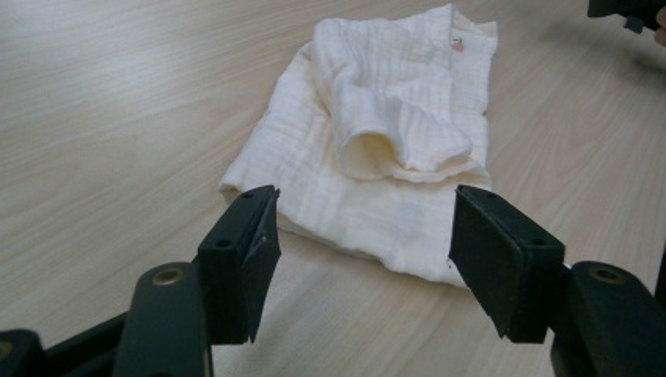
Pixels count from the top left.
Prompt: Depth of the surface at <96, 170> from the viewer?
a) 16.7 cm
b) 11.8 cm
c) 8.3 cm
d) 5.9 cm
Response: a

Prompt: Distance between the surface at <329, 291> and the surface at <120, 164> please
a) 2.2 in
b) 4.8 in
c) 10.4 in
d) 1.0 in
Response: b

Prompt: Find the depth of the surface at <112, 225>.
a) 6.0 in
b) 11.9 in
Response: a

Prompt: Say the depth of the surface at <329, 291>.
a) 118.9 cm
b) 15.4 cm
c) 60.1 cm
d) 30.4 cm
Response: b

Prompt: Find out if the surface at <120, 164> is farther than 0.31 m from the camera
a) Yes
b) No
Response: b

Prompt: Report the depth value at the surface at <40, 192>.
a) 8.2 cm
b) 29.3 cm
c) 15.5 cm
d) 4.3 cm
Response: c

